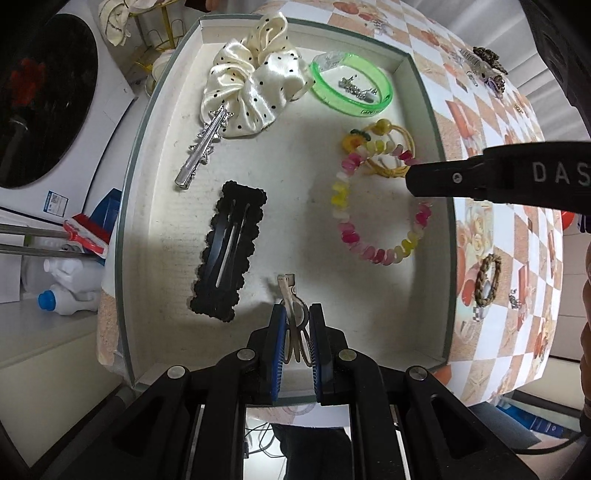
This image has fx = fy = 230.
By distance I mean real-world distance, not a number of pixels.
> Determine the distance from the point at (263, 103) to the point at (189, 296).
approx. 131 millimetres
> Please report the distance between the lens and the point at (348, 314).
approx. 147 millimetres
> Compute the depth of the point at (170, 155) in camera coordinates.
approx. 129 millimetres
